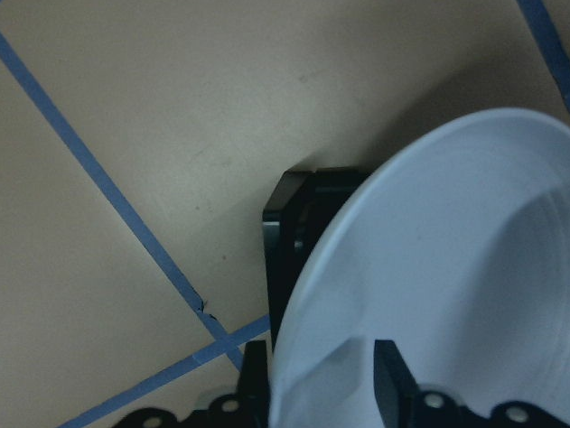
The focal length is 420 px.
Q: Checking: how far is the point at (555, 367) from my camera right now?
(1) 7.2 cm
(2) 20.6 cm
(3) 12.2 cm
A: 2
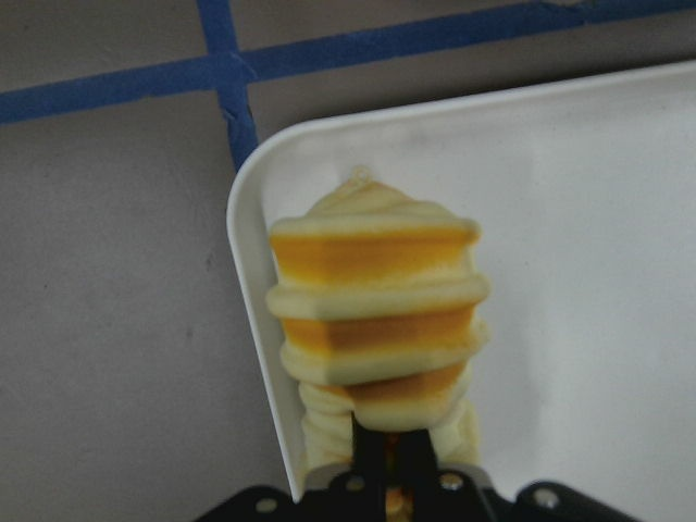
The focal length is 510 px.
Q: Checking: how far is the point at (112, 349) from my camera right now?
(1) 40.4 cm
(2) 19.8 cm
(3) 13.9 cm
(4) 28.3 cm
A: 2
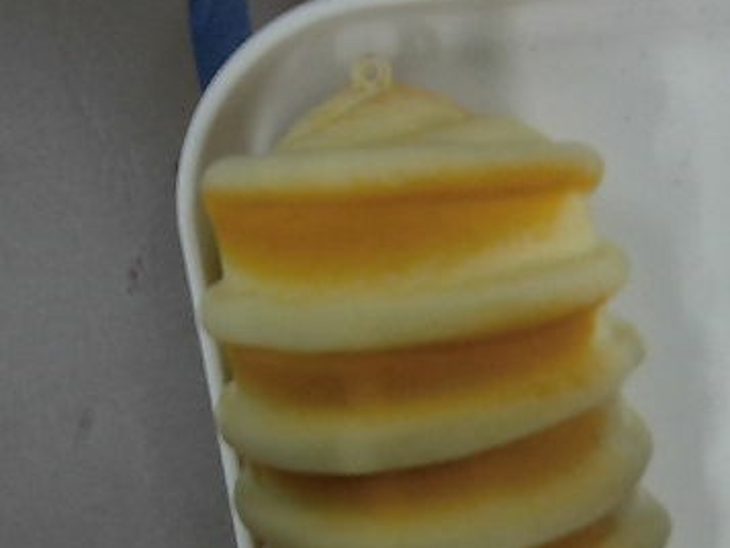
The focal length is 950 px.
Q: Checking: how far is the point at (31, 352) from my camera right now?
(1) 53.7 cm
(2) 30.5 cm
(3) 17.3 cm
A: 3
